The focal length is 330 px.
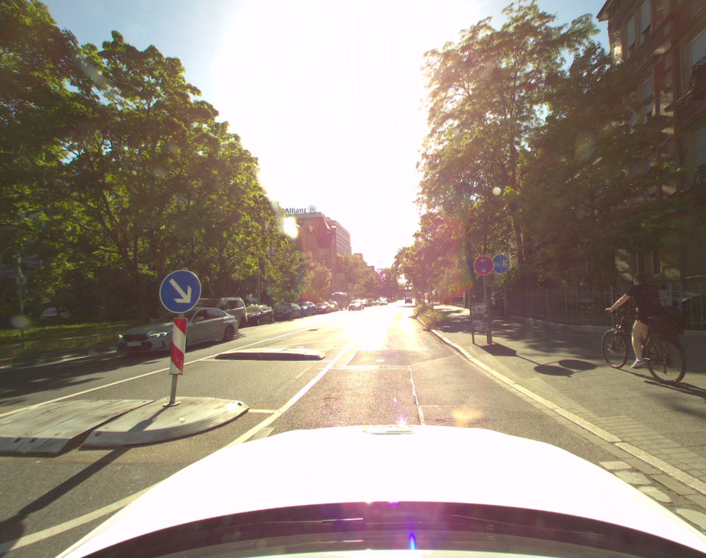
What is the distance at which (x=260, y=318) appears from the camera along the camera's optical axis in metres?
25.2

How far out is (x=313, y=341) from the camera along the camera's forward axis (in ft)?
40.8

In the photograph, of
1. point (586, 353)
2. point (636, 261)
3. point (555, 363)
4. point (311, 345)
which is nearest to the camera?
point (555, 363)

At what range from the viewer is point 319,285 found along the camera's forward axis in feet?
163

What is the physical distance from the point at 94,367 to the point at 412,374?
8252 mm

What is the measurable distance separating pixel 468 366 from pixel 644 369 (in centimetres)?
321

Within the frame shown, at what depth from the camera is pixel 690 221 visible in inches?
480

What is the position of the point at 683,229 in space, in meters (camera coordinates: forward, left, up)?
(12.50, -13.34, 1.98)

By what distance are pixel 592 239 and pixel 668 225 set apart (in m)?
3.59

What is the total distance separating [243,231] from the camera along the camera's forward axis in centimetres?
2285

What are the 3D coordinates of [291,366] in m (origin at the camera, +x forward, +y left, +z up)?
(7.80, 1.38, -2.01)

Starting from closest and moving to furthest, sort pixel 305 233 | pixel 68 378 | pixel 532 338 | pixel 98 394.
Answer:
pixel 98 394 → pixel 68 378 → pixel 532 338 → pixel 305 233

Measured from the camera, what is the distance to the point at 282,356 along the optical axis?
29.9 ft

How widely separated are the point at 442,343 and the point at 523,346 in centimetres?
321

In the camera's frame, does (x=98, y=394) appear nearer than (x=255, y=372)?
Yes

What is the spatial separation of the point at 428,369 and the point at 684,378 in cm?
422

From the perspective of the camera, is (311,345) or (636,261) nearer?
(311,345)

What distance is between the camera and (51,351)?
1326cm

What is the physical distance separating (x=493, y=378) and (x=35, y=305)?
52.1 m

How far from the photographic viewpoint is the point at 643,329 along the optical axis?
485cm

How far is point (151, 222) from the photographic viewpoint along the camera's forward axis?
16.8 meters

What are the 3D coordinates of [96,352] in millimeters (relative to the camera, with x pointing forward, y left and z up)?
(12865, 9203, -2679)
